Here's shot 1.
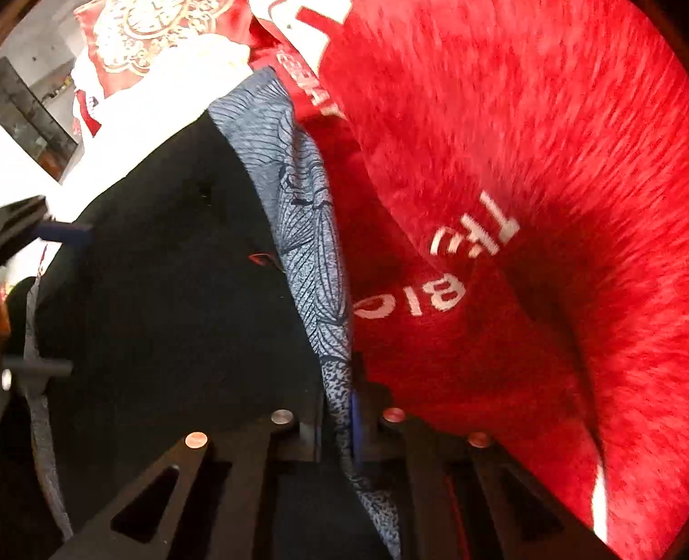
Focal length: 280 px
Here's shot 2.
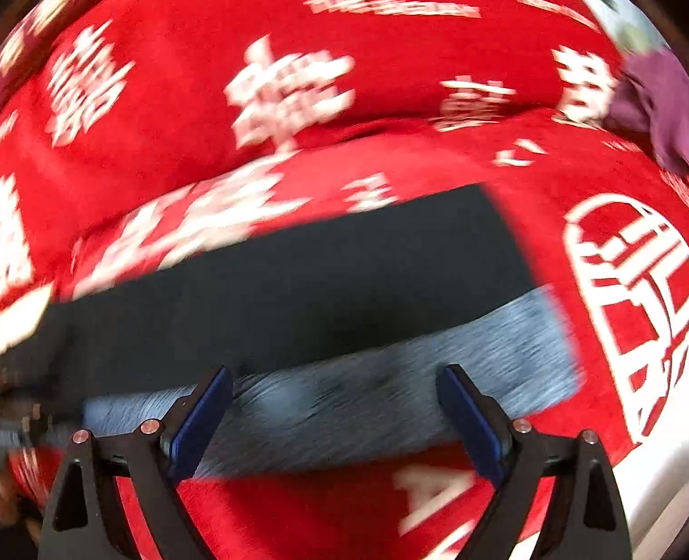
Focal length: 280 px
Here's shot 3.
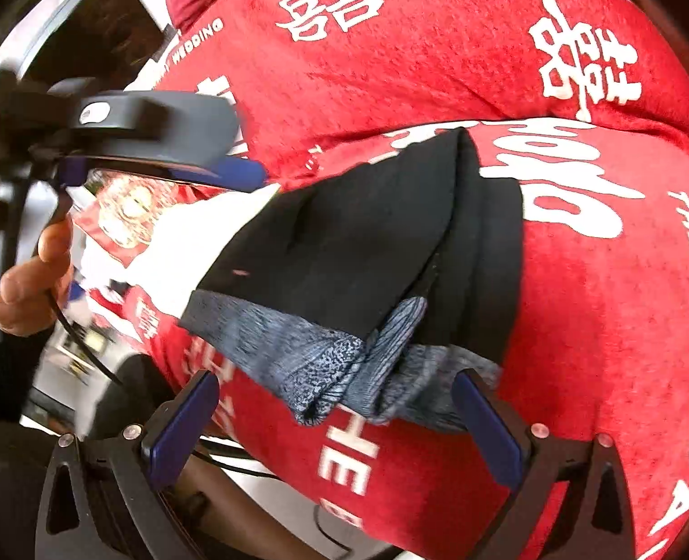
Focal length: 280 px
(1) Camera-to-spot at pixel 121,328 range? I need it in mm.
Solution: 786 mm
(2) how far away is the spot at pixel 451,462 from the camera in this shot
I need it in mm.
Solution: 124 mm
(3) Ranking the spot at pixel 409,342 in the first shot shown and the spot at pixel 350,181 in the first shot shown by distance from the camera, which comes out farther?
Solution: the spot at pixel 350,181 in the first shot shown
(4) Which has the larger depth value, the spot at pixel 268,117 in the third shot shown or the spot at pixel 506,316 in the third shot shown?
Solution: the spot at pixel 268,117 in the third shot shown
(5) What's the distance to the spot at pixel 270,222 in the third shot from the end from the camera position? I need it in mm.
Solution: 139 mm
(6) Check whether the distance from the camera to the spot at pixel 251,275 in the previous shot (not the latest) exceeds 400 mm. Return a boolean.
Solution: false
